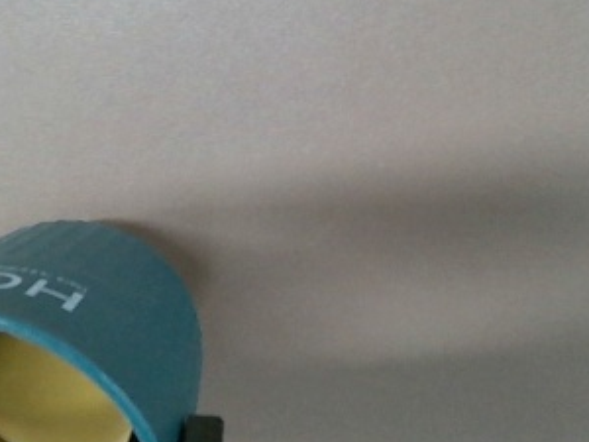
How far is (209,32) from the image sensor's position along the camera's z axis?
0.218 meters

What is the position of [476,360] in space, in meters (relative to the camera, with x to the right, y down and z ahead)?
(0.055, 0.042, 0.237)

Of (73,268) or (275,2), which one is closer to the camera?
(73,268)

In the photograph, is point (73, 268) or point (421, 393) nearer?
point (73, 268)

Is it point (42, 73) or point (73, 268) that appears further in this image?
point (42, 73)

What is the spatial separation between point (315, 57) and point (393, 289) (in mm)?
73

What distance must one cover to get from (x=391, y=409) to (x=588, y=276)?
7.1 cm

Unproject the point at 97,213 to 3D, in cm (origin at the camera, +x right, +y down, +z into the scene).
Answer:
(-6.1, -0.2, 23.0)

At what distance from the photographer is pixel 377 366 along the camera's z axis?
238mm

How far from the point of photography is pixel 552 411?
240 millimetres

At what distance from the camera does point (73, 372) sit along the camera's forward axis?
0.202 m

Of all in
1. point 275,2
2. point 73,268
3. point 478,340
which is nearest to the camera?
point 73,268

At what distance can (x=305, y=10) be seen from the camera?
0.216m

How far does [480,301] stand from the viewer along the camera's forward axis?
23.3cm

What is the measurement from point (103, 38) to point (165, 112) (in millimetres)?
29

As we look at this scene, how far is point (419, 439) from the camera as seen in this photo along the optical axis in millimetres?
243

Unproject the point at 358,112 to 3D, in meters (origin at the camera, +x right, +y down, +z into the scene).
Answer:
(0.018, -0.032, 0.222)

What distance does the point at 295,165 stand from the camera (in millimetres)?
226

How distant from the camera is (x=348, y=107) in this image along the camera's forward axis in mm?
222

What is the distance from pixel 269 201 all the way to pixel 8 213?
3.20 inches

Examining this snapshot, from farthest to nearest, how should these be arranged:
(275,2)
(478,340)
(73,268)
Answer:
(478,340)
(275,2)
(73,268)

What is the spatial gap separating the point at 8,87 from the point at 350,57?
0.103m

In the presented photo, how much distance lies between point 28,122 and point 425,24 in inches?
4.75
